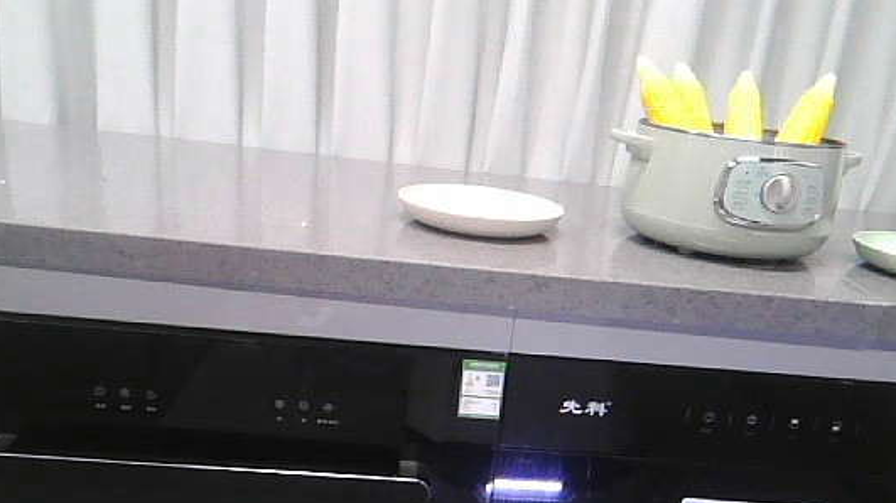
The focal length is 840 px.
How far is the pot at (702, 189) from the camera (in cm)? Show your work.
Actual size ≈ 23.1 cm
Opposite edges: (627, 183), (835, 202)
Apparent size = √((835 - 627)² + (202 - 183)²) = 209 px
Depth = focal length · actual size / apparent size = 840 · 23.1 / 209 = 92.8 cm
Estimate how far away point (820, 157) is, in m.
0.908
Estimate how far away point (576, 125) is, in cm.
139.1
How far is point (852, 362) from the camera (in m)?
0.889
